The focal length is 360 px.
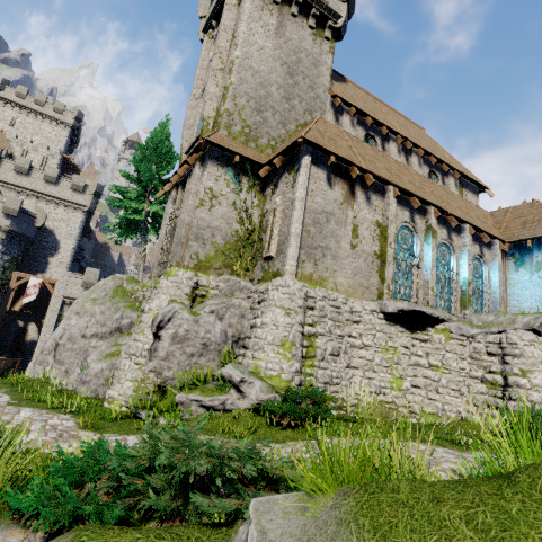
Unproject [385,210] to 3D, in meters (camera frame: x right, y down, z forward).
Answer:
(5.35, -2.85, 16.58)

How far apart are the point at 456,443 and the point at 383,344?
4.87 metres

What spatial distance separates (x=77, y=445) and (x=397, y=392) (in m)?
10.4

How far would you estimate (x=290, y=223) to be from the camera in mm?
14174

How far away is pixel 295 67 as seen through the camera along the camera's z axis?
1914cm

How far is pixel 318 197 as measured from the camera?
14.8 meters

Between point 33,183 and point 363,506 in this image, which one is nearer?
point 363,506

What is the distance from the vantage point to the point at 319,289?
13.8 m

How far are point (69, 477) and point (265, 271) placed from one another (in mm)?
10502

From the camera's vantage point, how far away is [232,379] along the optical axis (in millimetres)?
10262

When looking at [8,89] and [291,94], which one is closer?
[291,94]

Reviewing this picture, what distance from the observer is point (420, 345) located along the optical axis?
45.6 feet

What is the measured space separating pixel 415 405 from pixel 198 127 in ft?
55.1

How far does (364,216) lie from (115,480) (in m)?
13.8

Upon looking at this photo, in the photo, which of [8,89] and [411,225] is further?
[8,89]

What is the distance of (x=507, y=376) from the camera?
467 inches

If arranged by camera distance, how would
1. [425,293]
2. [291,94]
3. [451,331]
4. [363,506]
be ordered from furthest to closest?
[291,94]
[425,293]
[451,331]
[363,506]

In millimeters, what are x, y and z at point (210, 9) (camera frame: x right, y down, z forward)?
(-3931, -16990, 22697)

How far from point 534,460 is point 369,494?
6.65 feet

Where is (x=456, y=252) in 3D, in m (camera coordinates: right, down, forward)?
(10.06, -1.01, 19.37)

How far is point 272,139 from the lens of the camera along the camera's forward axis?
17710 mm

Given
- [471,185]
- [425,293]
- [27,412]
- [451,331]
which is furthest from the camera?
[471,185]

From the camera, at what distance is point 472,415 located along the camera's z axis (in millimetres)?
12229
